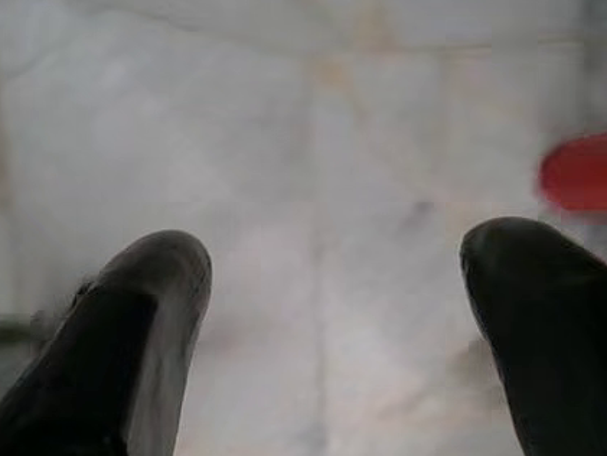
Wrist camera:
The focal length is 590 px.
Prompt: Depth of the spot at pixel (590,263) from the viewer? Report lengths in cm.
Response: 8.3 cm.

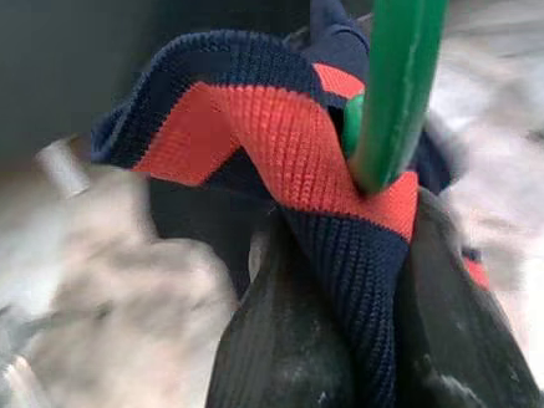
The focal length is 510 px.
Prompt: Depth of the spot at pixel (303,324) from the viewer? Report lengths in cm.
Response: 5.6 cm.

